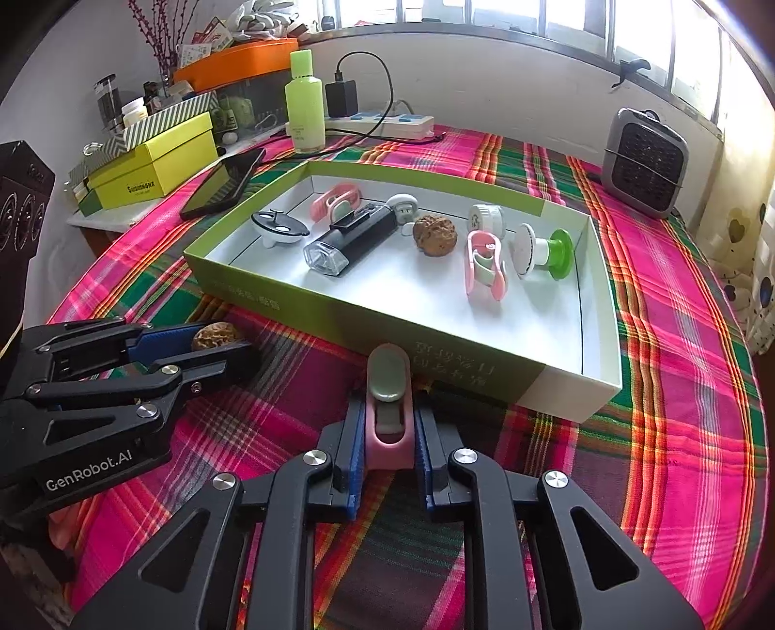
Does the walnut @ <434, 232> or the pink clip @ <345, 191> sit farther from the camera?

pink clip

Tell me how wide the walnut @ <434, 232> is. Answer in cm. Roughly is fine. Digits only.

3

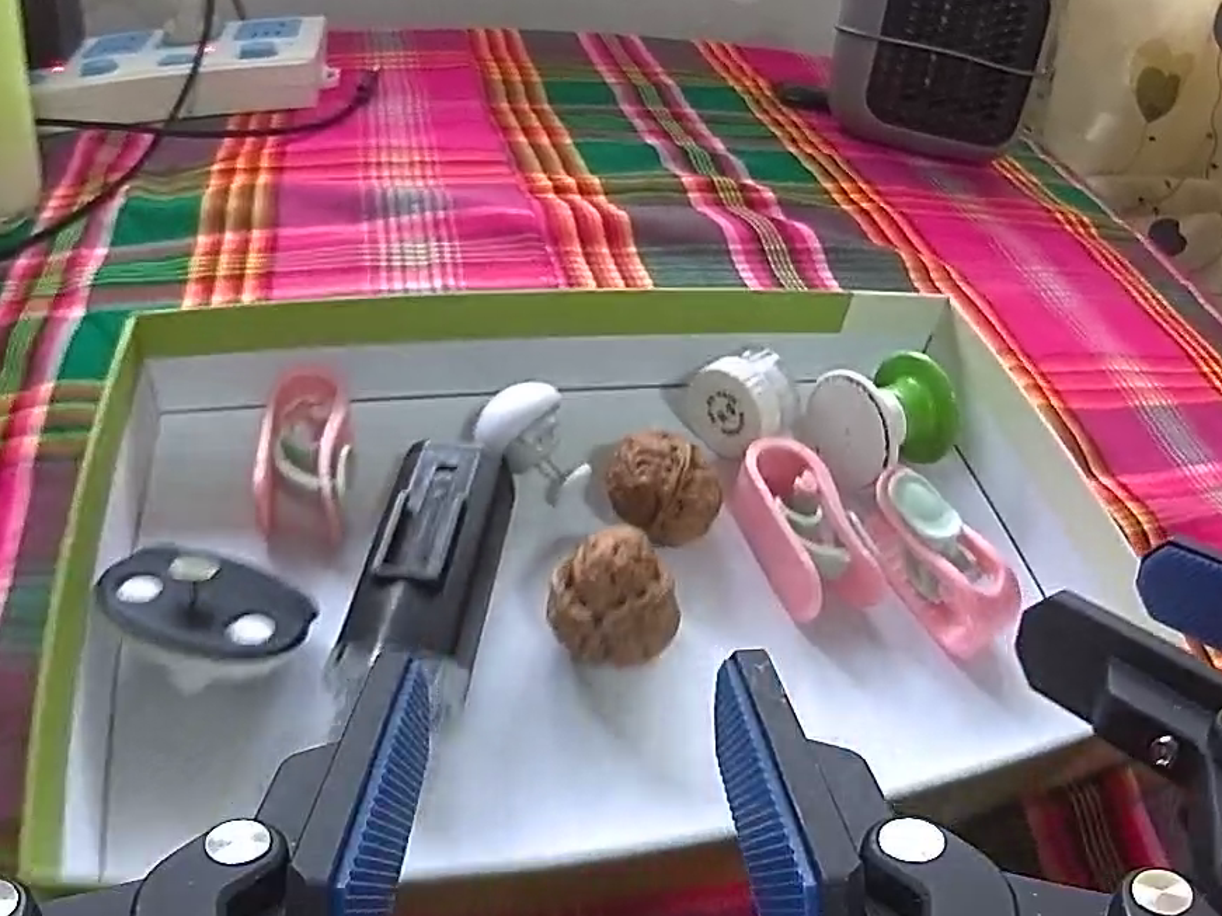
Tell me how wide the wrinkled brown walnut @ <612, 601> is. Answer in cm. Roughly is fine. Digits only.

3

